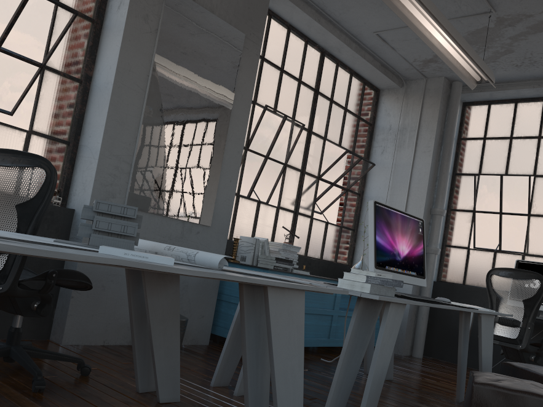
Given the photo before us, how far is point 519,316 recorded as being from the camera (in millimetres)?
4658

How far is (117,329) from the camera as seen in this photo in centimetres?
384

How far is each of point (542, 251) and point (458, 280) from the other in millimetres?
981

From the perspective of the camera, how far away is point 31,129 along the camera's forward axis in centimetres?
361

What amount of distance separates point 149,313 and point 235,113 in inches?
97.2

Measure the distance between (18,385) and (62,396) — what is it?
9.0 inches

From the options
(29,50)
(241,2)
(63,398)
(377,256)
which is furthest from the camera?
(241,2)

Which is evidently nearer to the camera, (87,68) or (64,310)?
(64,310)

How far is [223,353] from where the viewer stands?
3179 mm

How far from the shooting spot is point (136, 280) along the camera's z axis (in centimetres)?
264

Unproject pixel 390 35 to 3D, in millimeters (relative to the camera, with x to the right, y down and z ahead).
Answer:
(1214, -1712, 5650)

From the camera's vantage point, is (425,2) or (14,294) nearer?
(14,294)

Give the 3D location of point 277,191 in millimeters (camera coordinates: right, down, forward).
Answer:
(412, -810, 37145)

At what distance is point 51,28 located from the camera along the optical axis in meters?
3.49

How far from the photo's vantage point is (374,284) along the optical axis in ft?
9.11

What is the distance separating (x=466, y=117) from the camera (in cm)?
691

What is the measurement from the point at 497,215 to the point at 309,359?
10.3 ft

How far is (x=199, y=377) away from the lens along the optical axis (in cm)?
330

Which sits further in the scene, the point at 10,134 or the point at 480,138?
the point at 480,138

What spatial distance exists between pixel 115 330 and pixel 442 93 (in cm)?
463

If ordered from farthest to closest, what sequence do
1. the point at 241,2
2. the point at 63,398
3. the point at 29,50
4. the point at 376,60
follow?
the point at 376,60 > the point at 241,2 > the point at 29,50 > the point at 63,398

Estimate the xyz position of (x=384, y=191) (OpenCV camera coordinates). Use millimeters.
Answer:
(1373, -144, 6668)

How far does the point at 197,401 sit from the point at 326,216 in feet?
113
